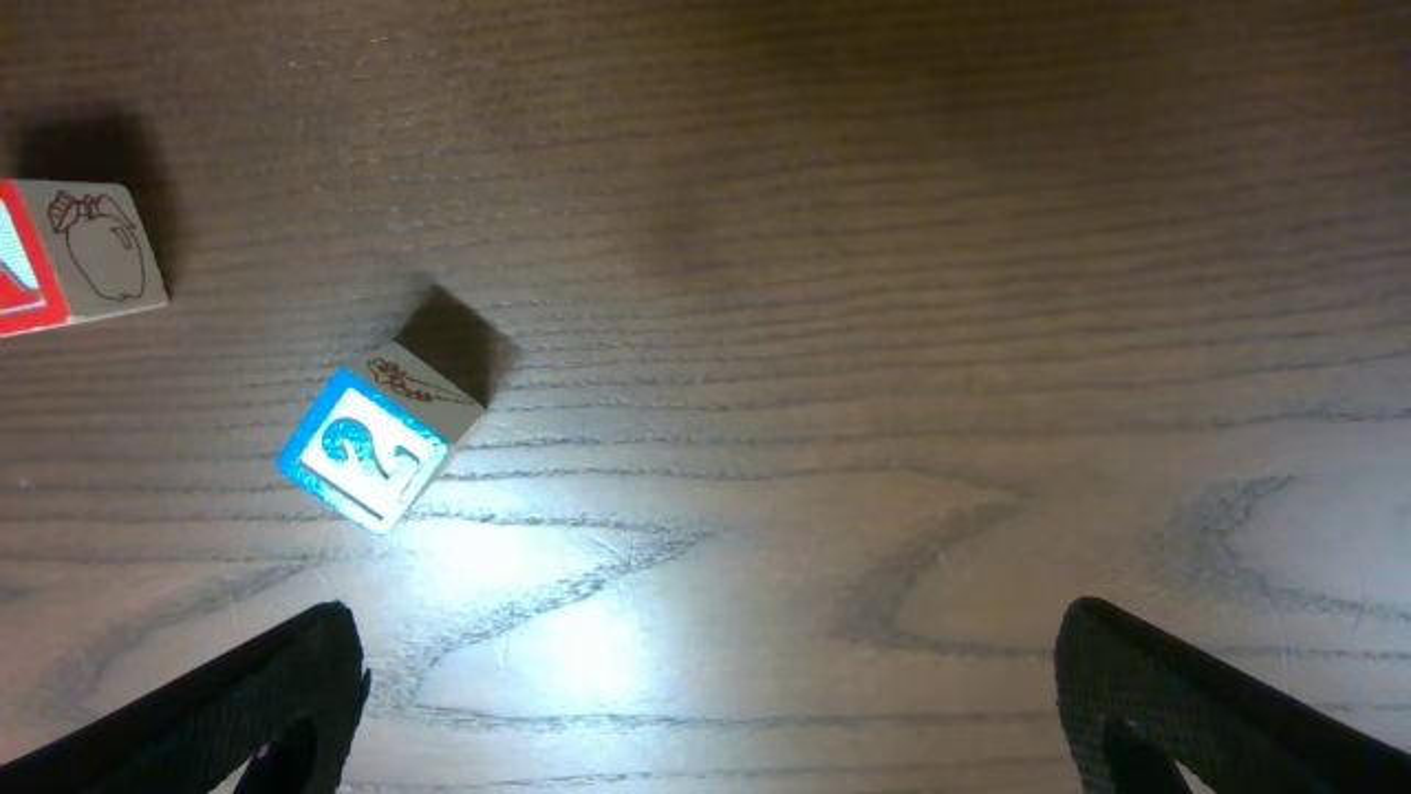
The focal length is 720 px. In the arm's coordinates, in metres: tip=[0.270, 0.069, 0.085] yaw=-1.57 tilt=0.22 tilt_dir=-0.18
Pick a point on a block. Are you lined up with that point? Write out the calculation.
Block: pixel (80, 274)
Going straight down, the gripper lands at: (686, 447)
Offset right in the image ≈ -0.129 m
Offset up in the image ≈ 0.047 m
Image right, in the arm's axes = (cos(yaw), sin(yaw)) = (cos(-1.57), sin(-1.57)) = (0.001, -1.000)
Image up, in the arm's axes = (-sin(yaw), cos(yaw)) = (1.000, 0.001)
Move = offset right × image right + offset up × image up = -0.129 × (0.001, -1.000) + 0.047 × (1.000, 0.001) = (0.047, 0.129) m
Target = tip + move = (0.270, 0.069) + (0.047, 0.129) = (0.317, 0.198) m
Length of the move = √(0.047² + 0.129²) = 0.137 m
Lined up (within 0.02 m)? 0.137 ≥ 0.02, so no
